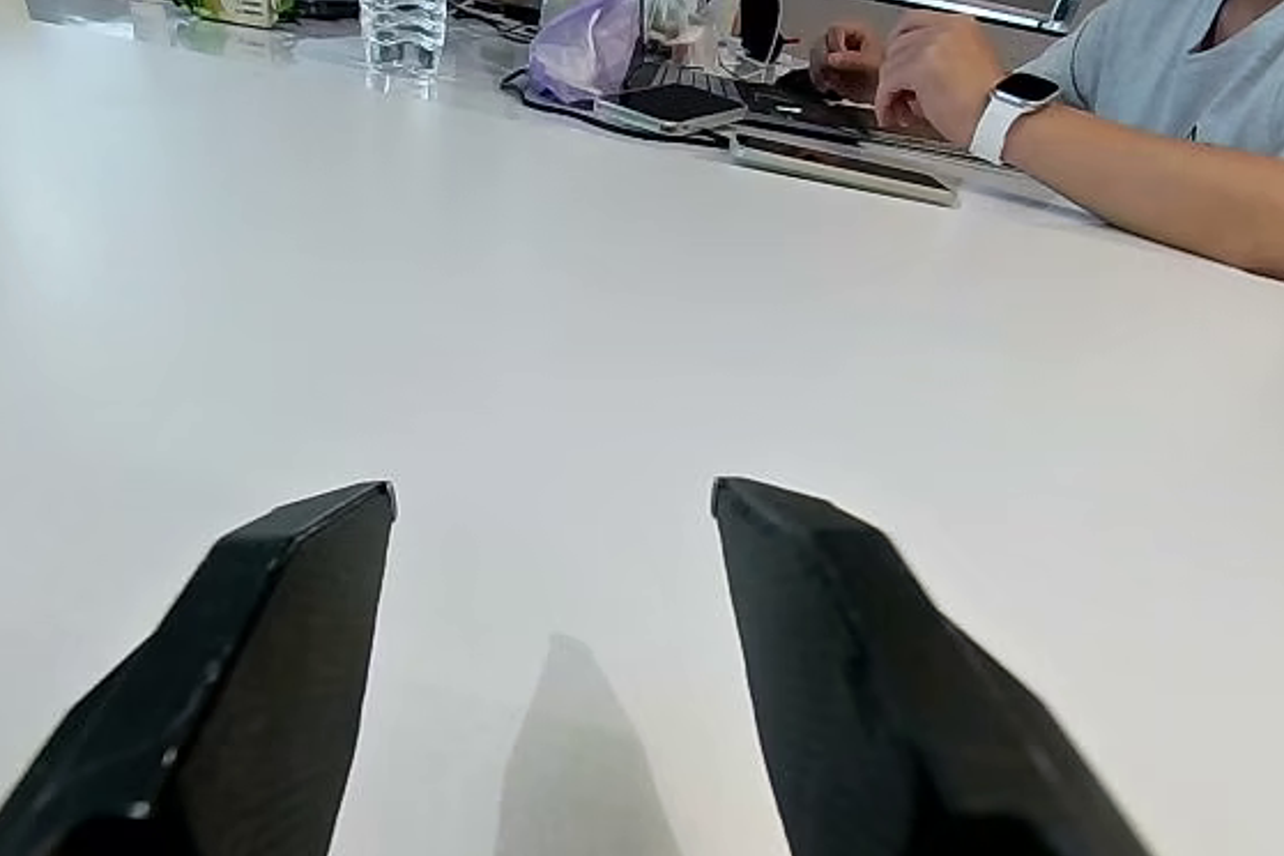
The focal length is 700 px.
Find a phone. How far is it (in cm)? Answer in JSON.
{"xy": [788, 159], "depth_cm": 50.8}
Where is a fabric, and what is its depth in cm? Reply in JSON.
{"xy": [1130, 67], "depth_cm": 73.1}
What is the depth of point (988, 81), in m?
0.56
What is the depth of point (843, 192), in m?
0.49
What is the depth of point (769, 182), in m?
0.47
